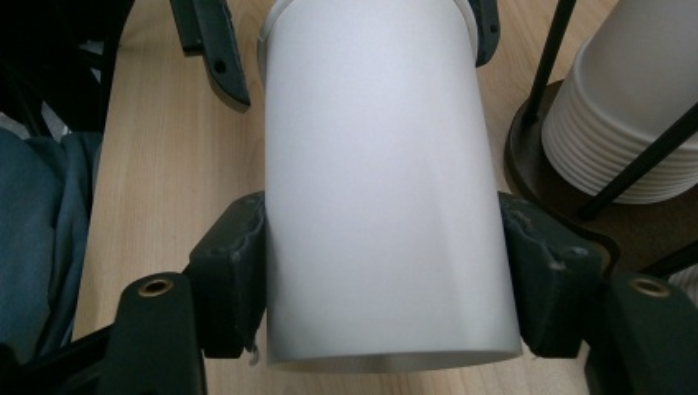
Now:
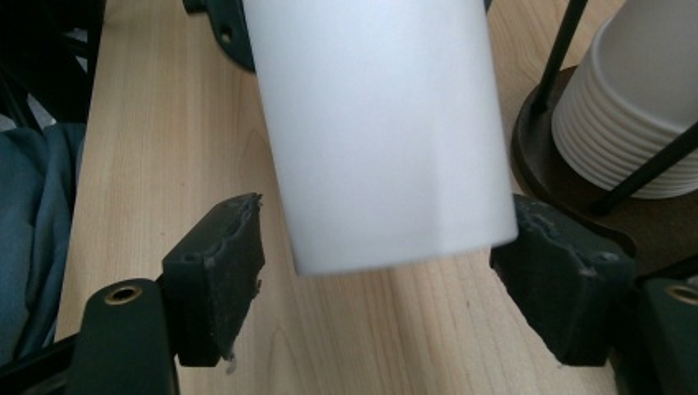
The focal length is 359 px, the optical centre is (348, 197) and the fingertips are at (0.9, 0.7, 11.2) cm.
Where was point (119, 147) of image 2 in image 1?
[134, 155]
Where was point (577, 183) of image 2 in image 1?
[564, 189]
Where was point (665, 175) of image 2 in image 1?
[644, 181]
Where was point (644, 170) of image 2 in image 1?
[622, 176]
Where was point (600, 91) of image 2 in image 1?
[582, 104]
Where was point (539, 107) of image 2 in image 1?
[529, 118]
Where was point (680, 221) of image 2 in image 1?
[662, 225]
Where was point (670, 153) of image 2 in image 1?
[644, 161]
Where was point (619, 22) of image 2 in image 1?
[601, 37]
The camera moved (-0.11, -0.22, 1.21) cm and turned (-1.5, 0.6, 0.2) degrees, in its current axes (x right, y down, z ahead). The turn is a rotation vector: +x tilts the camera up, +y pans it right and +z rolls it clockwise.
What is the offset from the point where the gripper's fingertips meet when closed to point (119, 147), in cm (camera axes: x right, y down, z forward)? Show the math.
Match in image 1: (134, 155)
Lens distortion: small
Corrected for the turn = (134, 155) rotated by (1.5, -0.6, -0.2) degrees = (128, 146)
Shift in x = 128 - 119 = 9 px, too small to triangulate
Estimated depth ~ 25.2 cm
Right of the camera = (x - centre x) * depth / focal length = (119 - 348) * 25.2 / 359 = -16.1 cm
Down from the camera = (y - centre y) * depth / focal length = (147 - 197) * 25.2 / 359 = -3.5 cm
From the fingertips = (right, down, depth) - fingertips = (-16.1, -3.5, 25.2) - (0.9, 0.7, 11.2) = (-17.0, -4.2, 14.0) cm
Would the fingertips close on that exact spot? no
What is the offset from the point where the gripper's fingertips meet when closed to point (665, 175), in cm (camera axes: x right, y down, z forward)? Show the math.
Match in image 1: (644, 181)
Lens distortion: small
Corrected for the turn = (644, 181) rotated by (1.5, -0.6, -0.2) degrees = (638, 171)
Shift in x = 638 - 665 = -27 px
Pixels from centre = 638 - 348 = 290 px
Depth = (focal length * move right - pixels from centre * move ahead) / shift = (359 * (-0.11) - 290 * 1.21) / (-27) = (-39.49 - 350.9) / (-27) = -390.39 / (-27) = 14.5 cm
Right of the camera ~ 13.0 cm
Down from the camera ~ -0.9 cm
From the fingertips = (right, down, depth) - fingertips = (13.0, -0.9, 14.5) - (0.9, 0.7, 11.2) = (12.1, -1.6, 3.3) cm
Would the fingertips close on that exact spot? no
